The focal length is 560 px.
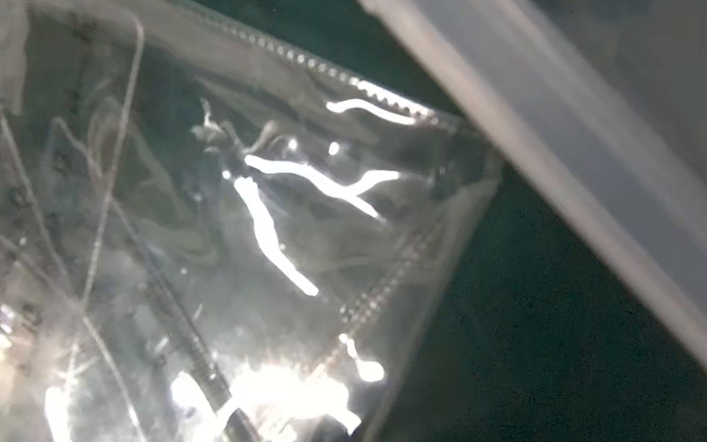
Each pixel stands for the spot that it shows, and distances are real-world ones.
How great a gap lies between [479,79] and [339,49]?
0.064 ft

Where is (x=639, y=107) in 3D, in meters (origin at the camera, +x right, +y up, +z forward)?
(0.034, 0.013, 0.072)

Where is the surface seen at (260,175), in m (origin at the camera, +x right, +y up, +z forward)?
(-0.015, 0.007, 0.086)

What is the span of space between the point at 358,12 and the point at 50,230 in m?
0.068

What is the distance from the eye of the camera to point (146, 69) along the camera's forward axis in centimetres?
8.8

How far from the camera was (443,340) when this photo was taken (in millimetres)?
85

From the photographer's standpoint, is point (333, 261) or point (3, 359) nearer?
point (333, 261)

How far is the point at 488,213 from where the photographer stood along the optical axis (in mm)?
79

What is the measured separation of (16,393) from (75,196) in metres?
0.046

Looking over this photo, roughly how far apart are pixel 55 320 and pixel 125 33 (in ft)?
0.177

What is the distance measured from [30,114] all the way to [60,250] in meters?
0.024

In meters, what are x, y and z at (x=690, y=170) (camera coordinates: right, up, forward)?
(0.040, 0.006, 0.072)

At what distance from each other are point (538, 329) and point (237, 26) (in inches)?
2.34

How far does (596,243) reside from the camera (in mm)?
76

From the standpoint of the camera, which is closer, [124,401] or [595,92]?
[595,92]

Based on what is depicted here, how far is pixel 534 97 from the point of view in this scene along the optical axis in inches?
2.94

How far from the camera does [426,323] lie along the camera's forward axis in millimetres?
85

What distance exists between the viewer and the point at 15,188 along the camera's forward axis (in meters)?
0.100

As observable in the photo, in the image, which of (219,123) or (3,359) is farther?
(3,359)

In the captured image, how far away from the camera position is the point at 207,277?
9.2cm

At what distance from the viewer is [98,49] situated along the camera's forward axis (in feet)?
0.293
